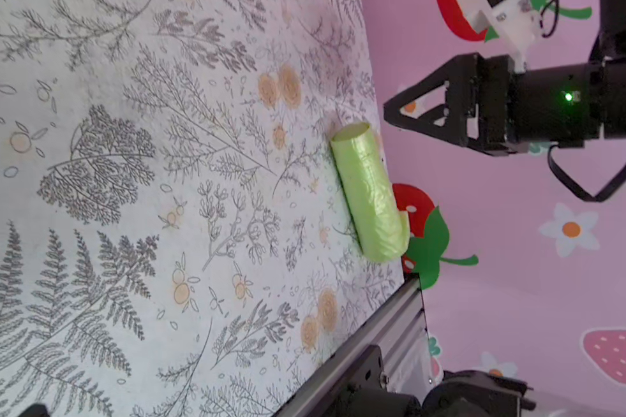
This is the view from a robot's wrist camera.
Check the length of the green roll at pixel x=383, y=224. Tell me briefly.
Around 6 inches long.

What's the actual width across the green roll at pixel x=383, y=224? Tell me briefly.
Roughly 2 inches.

Can you tell how far the green roll at pixel x=383, y=224 is from the camera? Tell me briefly.
Roughly 18 inches from the viewpoint.

